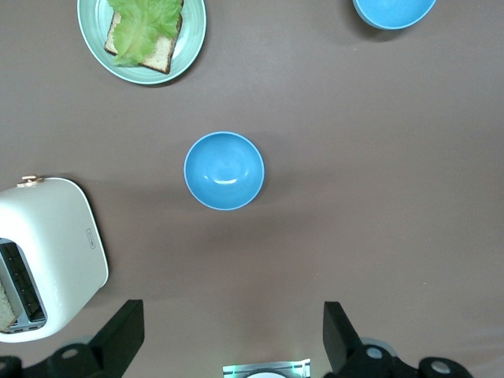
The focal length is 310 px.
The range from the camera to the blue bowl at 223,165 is 54.7 centimetres.
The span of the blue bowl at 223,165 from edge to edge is 13.4 centimetres.
